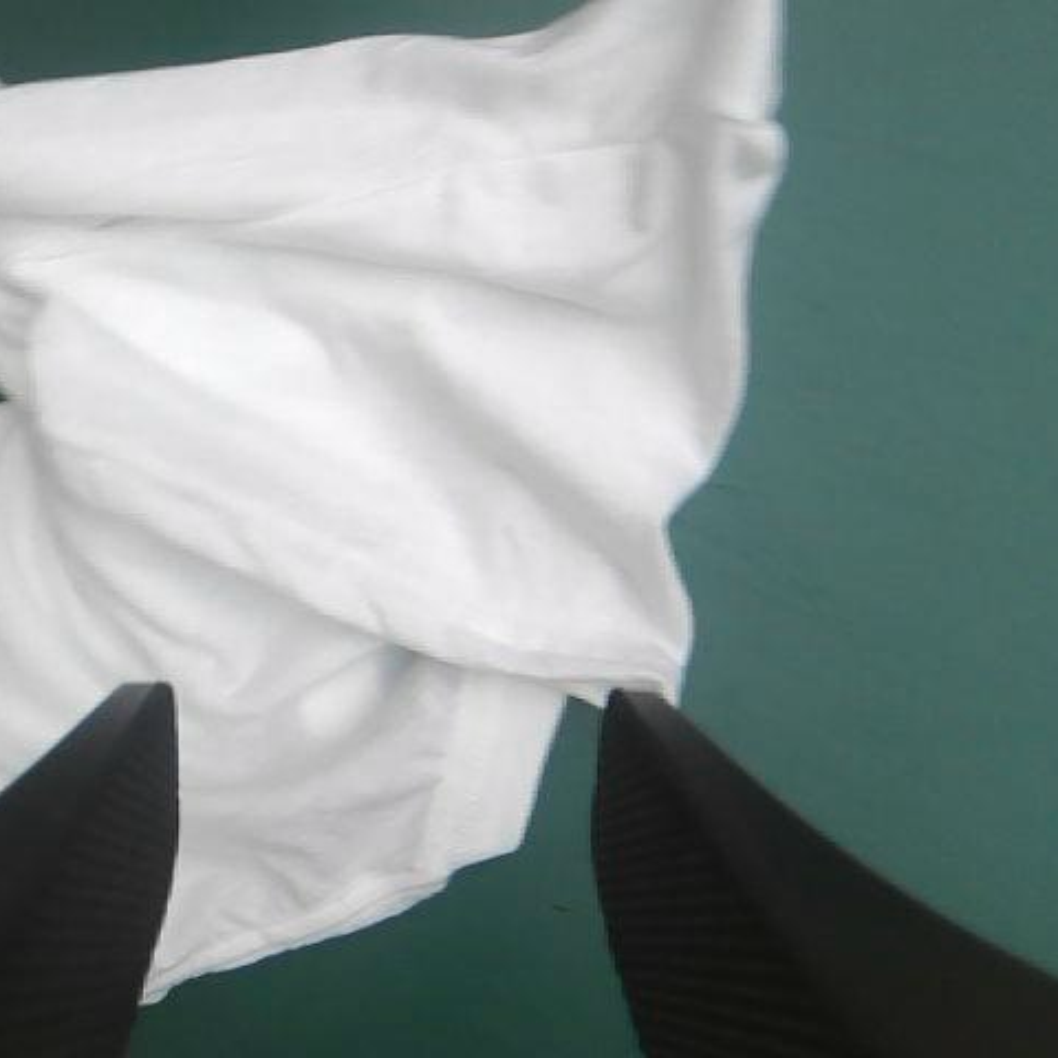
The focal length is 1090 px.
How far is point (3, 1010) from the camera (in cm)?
7.1
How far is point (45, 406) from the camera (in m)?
0.28
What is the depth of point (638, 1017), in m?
0.11
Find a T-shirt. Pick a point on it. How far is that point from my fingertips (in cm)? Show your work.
Where the fingertips would meet: pixel (386, 764), depth ≈ 12.2 cm
T-shirt: pixel (333, 395), depth ≈ 29.6 cm
Forward = object depth - fingertip depth = 29.6 - 12.2 = 17.4 cm
Right of the fingertips ≈ -1.2 cm
Down from the fingertips ≈ -5.5 cm
Straight-line distance = √(forward² + right² + down²) = √(17.4² + (-1.2)² + (-5.5)²) = 18.3 cm
